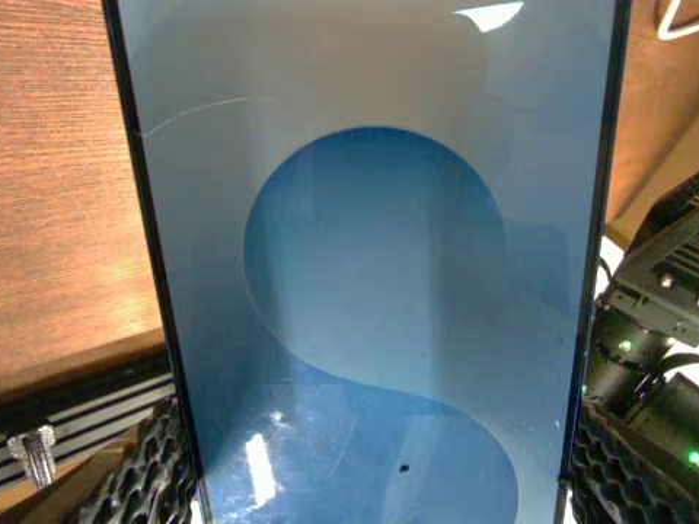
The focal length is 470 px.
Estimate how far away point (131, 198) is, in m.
0.234
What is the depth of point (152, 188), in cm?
7.9
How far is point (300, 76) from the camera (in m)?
0.076
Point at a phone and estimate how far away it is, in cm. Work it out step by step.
Position in the image: (372, 136)
Edge pixels: (152, 262), (594, 262)
Apparent size = 594 - 152 = 442 px
True size: about 8.0 cm
Depth = focal length * true size / apparent size = 470 * 8.0 / 442 = 8.5 cm
